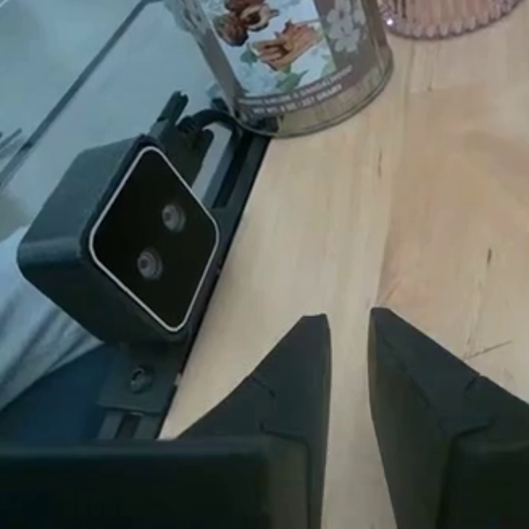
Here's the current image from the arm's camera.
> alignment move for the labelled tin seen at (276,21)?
left 0.8 in / up 2.5 in
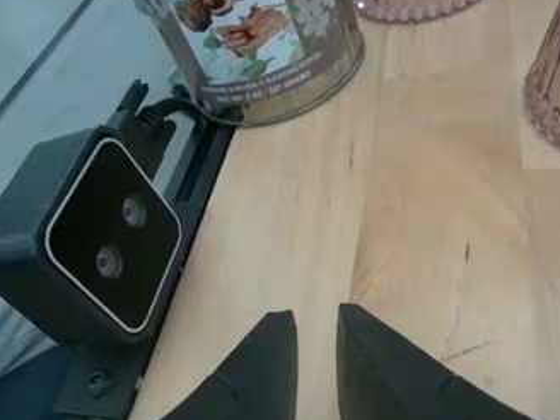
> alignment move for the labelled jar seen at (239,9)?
left 0.8 in / up 2.4 in
